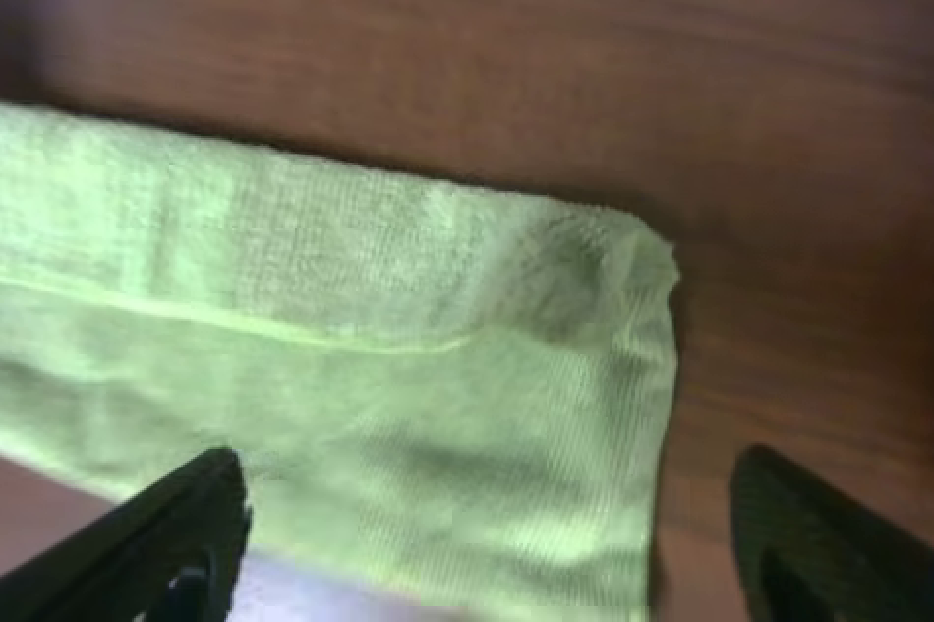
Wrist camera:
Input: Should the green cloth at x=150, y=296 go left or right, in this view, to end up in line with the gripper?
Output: Right.
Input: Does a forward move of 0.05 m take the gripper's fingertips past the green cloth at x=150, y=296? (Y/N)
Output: N.
